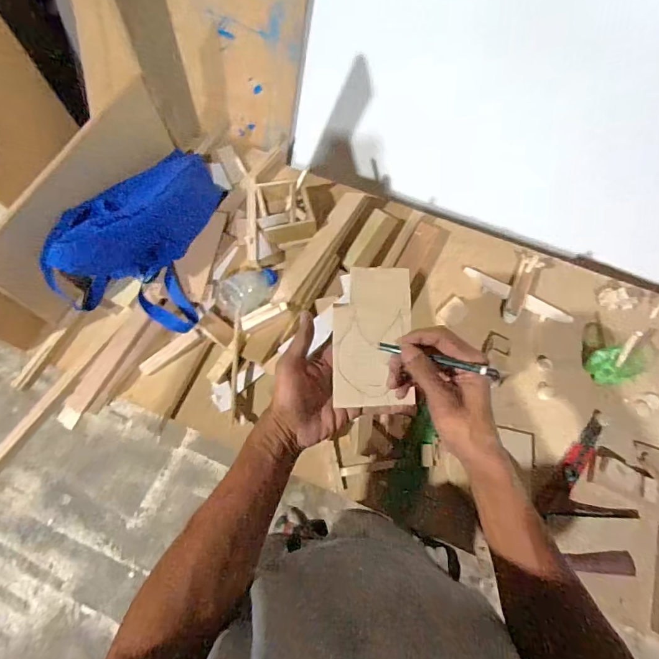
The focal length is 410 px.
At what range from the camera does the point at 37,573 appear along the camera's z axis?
1.313m

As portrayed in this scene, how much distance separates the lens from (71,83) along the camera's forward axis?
5.138 ft

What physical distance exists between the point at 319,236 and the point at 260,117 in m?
0.637

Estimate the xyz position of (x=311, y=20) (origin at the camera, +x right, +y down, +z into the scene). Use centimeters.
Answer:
(-4.4, -78.1, 97.4)

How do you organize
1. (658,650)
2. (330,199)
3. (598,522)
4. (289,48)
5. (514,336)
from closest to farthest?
(598,522) → (514,336) → (330,199) → (289,48) → (658,650)

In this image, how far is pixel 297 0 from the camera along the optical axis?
95.0 centimetres

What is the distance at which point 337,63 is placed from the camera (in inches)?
40.41

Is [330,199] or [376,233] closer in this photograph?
[376,233]

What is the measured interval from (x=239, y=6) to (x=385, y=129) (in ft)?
1.582

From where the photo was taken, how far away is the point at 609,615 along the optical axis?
589mm

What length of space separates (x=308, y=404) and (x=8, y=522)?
4.627 feet

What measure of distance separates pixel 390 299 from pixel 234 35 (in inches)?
39.37

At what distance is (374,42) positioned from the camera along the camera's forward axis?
0.981 m

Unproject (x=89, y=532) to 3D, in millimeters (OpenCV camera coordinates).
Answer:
(-746, 623, 1361)

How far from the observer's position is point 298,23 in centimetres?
98.5

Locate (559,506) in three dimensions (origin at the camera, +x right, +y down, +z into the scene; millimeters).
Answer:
(331, 251, 607)

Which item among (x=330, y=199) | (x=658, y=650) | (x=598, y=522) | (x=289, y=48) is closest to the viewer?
(x=598, y=522)

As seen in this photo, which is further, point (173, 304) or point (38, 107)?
point (38, 107)

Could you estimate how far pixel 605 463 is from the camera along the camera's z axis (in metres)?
0.622

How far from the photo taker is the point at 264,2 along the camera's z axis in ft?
3.170

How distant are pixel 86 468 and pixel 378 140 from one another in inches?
54.46

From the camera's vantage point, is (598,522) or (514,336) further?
(514,336)

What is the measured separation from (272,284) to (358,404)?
1.093 feet
